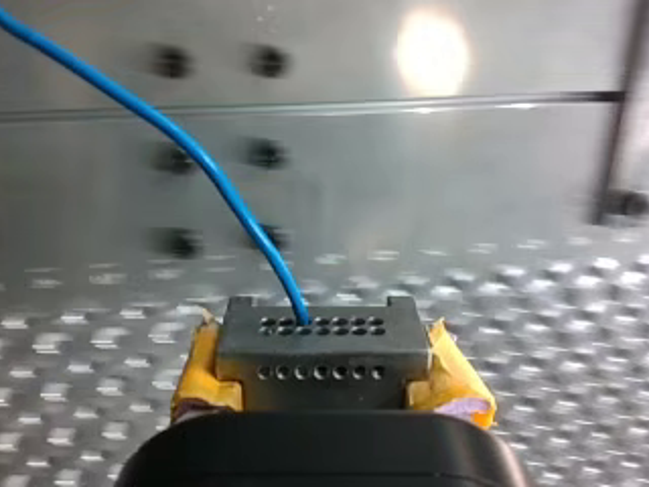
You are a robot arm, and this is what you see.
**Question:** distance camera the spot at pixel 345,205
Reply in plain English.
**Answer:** The distance between the camera and the spot at pixel 345,205 comes out to 221 millimeters.

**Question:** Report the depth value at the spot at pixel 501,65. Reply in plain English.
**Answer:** Measured from the camera, the spot at pixel 501,65 is 215 millimeters away.

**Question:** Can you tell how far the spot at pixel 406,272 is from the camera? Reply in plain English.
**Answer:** In this image, the depth of the spot at pixel 406,272 is roughly 235 millimeters.

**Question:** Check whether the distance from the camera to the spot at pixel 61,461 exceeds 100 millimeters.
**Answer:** yes

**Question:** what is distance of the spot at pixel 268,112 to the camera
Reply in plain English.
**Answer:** The distance from the camera to the spot at pixel 268,112 is 204 millimeters.

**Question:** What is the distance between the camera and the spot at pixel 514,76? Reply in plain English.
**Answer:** The spot at pixel 514,76 sits 217 millimeters from the camera.

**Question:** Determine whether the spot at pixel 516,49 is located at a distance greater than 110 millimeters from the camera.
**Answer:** yes

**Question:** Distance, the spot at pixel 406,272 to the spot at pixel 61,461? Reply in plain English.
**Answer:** The straight-line distance between the spot at pixel 406,272 and the spot at pixel 61,461 is 152 millimeters.

